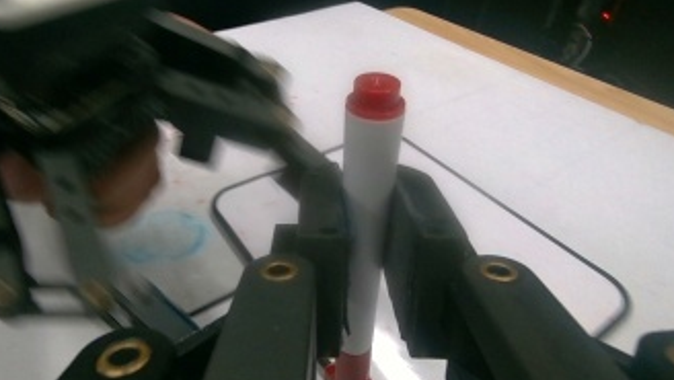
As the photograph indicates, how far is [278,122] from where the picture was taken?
16.8cm

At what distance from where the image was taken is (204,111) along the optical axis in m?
0.16

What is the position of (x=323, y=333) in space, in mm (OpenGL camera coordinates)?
(-2, -25, -77)

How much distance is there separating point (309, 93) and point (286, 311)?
36.8cm

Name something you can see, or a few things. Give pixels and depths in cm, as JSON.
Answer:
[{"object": "faint blue scribble", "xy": [167, 237], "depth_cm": 26.5}, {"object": "white marker", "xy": [368, 198], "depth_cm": 9.3}, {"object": "whiteboard", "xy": [529, 241], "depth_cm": 27.1}]

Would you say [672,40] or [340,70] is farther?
[672,40]

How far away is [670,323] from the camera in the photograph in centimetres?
23.3

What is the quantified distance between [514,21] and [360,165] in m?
1.69

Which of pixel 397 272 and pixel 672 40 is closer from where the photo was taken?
pixel 397 272

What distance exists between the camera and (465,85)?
44.0cm

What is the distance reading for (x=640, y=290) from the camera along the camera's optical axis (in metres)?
0.25

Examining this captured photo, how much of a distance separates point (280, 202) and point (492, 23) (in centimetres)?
145.3

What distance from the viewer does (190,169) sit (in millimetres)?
318

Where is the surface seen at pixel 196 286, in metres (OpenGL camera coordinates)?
(-0.076, -0.052, -0.238)

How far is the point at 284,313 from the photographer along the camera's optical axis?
61 mm

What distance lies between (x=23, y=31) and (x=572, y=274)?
0.882ft

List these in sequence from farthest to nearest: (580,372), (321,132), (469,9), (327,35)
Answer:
1. (469,9)
2. (327,35)
3. (321,132)
4. (580,372)

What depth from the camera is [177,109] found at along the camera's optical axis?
6.33 inches
